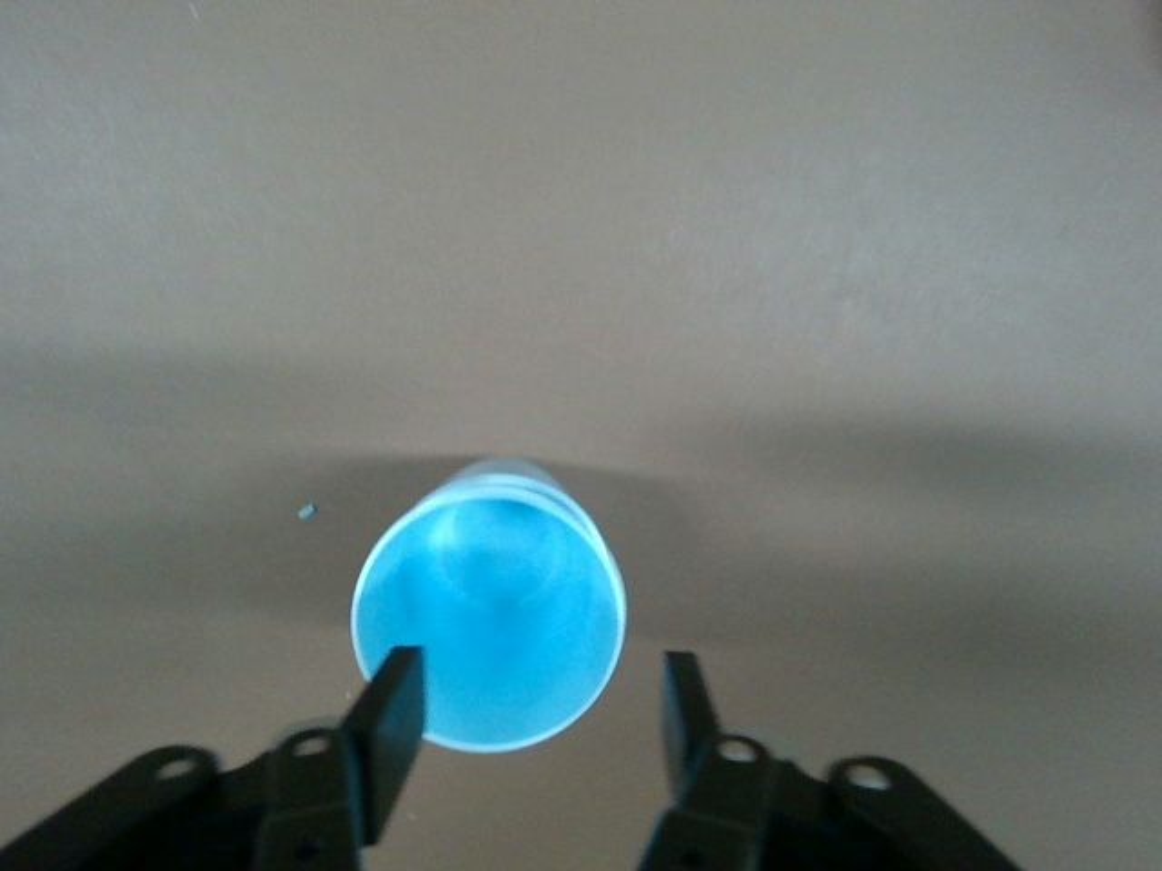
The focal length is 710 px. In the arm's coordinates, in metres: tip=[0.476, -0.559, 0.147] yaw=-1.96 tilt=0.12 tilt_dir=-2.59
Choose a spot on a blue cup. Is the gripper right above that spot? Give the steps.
Blue cup: pixel (494, 576)
Going straight down, the gripper lands at: (532, 540)
Error right in the image ≈ -0.017 m
Error up in the image ≈ -0.014 m
Image right, in the arm's axes = (cos(yaw), sin(yaw)) = (cos(-1.96), sin(-1.96)) = (-0.379, -0.925)
Image up, in the arm's axes = (-sin(yaw), cos(yaw)) = (0.925, -0.379)
Move = error right × image right + error up × image up = -0.017 × (-0.379, -0.925) + (-0.014) × (0.925, -0.379) = (-0.007, 0.021) m
Goal = tip + move = (0.476, -0.559) + (-0.007, 0.021) = (0.469, -0.538) m
Length of the move = √((-0.007)² + 0.021²) = 0.022 m
Lined up (within 0.02 m)? 0.022 ≥ 0.02, so no
